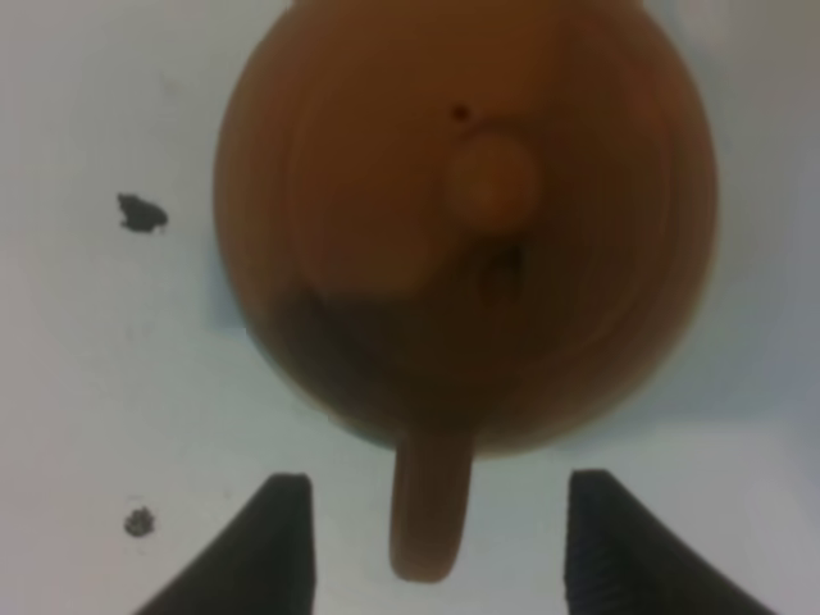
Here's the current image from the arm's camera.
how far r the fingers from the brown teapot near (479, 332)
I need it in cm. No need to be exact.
Around 3 cm to the brown teapot near (479, 332).
